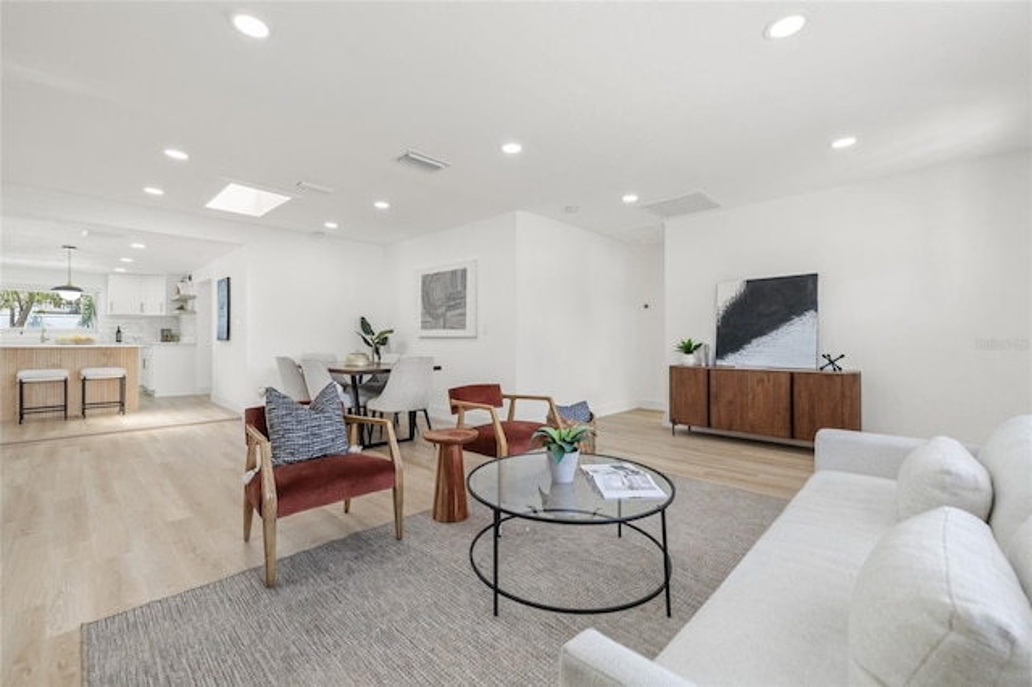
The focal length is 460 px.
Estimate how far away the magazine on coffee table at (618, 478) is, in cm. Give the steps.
Edge pixels: (581, 465), (666, 495)
Physical span ≈ 40.7 cm
Span in pixels = √((666 - 581)² + (495 - 465)²) = 90 px
Distance from the camera = focal length · physical span / span in pixels = 460 · 40.7 / 90 = 208.0 cm
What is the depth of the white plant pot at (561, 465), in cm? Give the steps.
Edge pixels: (564, 453), (564, 484)
Physical span ≈ 14.1 cm
Span in pixels = 484 - 453 = 31 px
Distance from the camera = focal length · physical span / span in pixels = 460 · 14.1 / 31 = 209.2 cm
